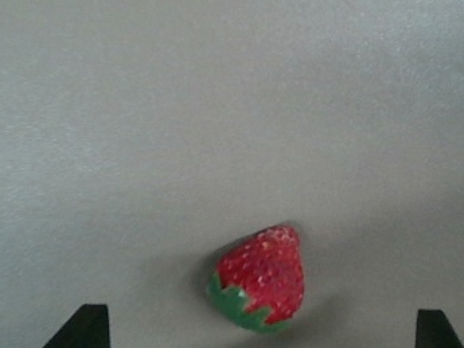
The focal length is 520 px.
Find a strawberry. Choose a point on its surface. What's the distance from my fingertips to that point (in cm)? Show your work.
Where the fingertips would meet: at (263, 338), depth: about 16.4 cm
Strawberry: at (257, 280), depth: about 17.0 cm
Forward = object depth - fingertip depth = 17.0 - 16.4 = 0.6 cm
Right of the fingertips: about -0.2 cm
Down from the fingertips: about -1.7 cm
Total distance = sqrt(forward^2 + right^2 + down^2) = sqrt(0.6^2 + (-0.2)^2 + (-1.7)^2) = 1.8 cm
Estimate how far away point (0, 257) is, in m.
0.18
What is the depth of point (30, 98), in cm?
18.4
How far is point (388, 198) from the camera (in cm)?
19.5
